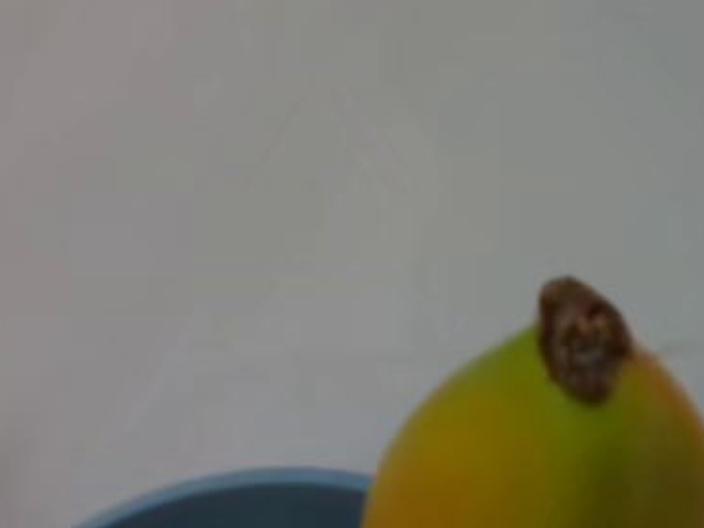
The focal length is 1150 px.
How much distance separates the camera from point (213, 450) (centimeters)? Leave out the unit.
27.9
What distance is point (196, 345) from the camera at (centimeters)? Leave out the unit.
29.6
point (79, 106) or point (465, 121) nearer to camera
point (465, 121)
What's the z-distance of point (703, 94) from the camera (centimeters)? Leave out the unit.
29.0
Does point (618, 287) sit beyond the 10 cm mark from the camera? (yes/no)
yes
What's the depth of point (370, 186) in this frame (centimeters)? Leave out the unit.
30.8
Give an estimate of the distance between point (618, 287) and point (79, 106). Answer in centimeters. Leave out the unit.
17.7
